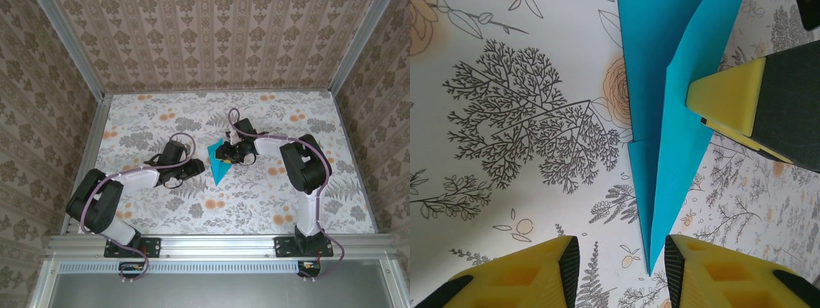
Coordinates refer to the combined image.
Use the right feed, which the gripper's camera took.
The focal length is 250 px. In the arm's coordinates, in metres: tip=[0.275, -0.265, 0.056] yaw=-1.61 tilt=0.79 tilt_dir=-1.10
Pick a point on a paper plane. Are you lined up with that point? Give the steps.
Paper plane: at (666, 128)
Going straight down, the gripper lands at: (566, 217)
Offset right in the image ≈ 0.050 m
Offset up in the image ≈ 0.043 m
Image right, in the arm's axes = (cos(yaw), sin(yaw)) = (cos(-1.61), sin(-1.61)) = (-0.039, -0.999)
Image up, in the arm's axes = (-sin(yaw), cos(yaw)) = (0.999, -0.039)
Move = offset right × image right + offset up × image up = 0.050 × (-0.039, -0.999) + 0.043 × (0.999, -0.039) = (0.041, -0.052) m
New position = tip + move = (0.275, -0.265) + (0.041, -0.052) = (0.316, -0.317) m
Distance to move = √(0.041² + (-0.052)²) = 0.066 m
Lined up (within 0.02 m)? 0.066 ≥ 0.02, so no
